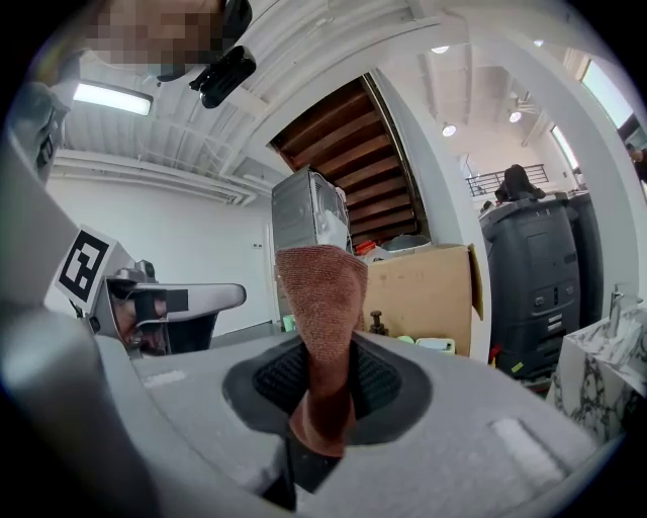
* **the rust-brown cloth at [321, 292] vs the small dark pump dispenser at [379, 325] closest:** The rust-brown cloth.
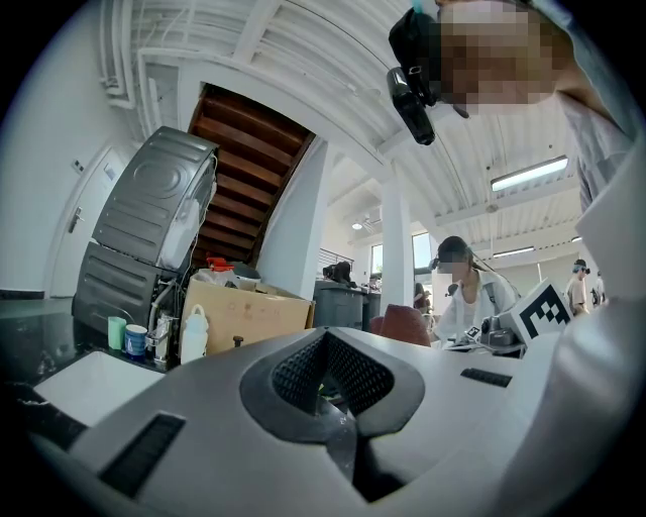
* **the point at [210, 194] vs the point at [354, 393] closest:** The point at [354, 393].
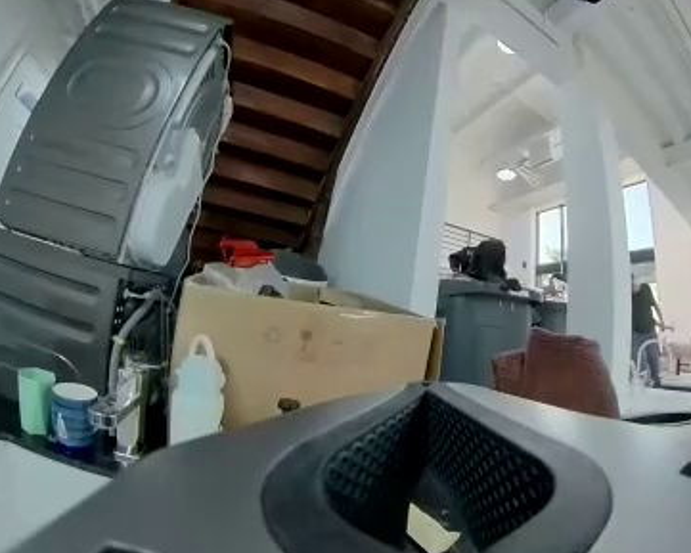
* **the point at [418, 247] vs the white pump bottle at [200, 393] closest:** The white pump bottle at [200, 393].
